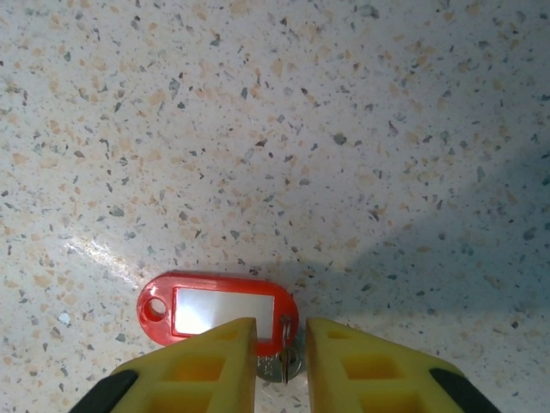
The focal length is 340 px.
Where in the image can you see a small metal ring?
[284, 357]

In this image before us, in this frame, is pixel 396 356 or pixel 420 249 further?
pixel 420 249

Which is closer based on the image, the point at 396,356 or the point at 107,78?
the point at 396,356

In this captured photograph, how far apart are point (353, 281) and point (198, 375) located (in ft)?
0.167

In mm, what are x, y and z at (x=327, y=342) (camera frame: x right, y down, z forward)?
(11, 30, 75)

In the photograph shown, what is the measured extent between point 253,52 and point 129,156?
47 mm

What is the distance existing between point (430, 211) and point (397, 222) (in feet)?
0.034

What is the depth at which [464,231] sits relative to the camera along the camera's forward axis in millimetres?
99

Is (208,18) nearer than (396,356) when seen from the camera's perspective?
No

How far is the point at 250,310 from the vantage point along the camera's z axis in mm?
100

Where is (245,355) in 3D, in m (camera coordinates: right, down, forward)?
(-0.007, 0.031, 0.071)

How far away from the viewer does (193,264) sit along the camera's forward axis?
4.01 inches

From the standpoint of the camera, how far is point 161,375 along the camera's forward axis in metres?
0.064

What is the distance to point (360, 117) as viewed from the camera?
9.7 centimetres

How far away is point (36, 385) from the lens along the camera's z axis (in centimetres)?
10.6

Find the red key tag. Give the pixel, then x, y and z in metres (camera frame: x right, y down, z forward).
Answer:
(216,308), at (-0.018, 0.029, 0.100)

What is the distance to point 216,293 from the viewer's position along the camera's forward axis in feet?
0.327

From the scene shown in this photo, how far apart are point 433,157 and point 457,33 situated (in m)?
0.035

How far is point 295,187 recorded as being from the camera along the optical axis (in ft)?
0.326
